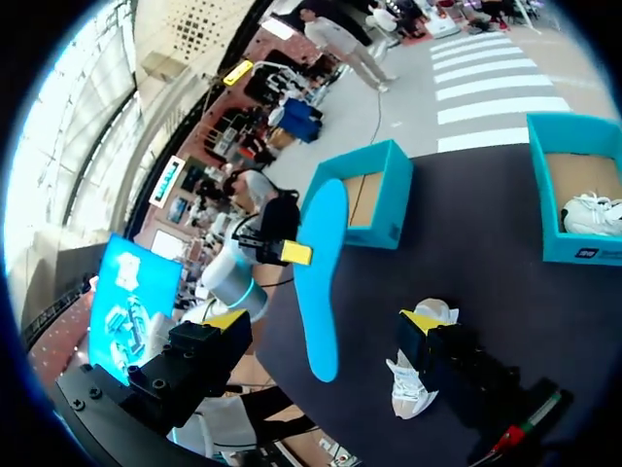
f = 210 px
Determine whether the point at (250, 240) is positioned at a distance of less than 0.5 m from the camera. Write 1 for yes and 0 for no.
1
What's the distance from my viewpoint to the point at (265, 83)?
4.02 m
Is it the point at (296, 382) or the point at (267, 77) that's farther from the camera?
The point at (267, 77)
